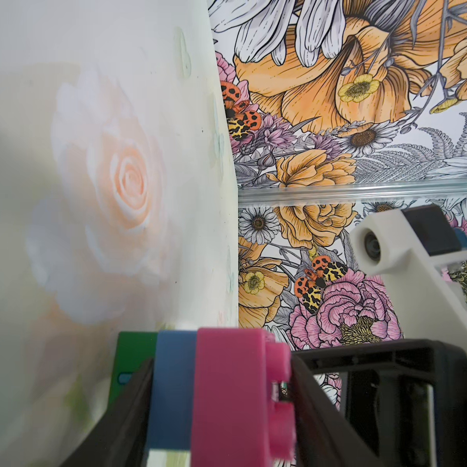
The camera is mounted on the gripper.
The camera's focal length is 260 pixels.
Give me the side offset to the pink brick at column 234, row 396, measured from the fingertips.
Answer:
Right 0.3 cm
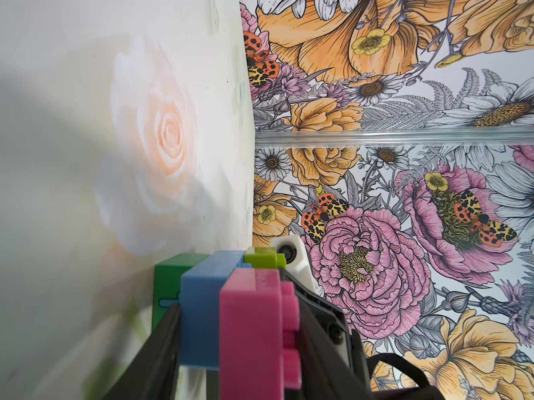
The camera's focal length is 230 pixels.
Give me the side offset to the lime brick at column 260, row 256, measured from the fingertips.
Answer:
Right 1.4 cm
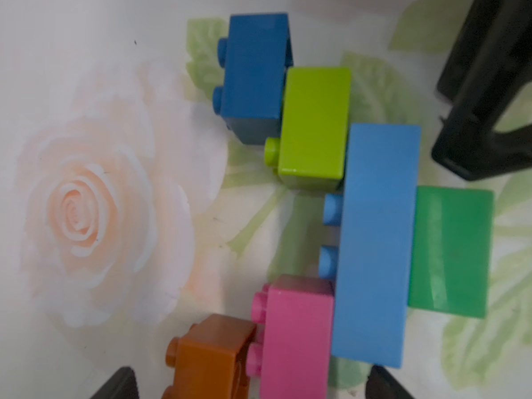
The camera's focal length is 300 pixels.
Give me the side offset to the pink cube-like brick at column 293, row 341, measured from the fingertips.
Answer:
Right 1.2 cm
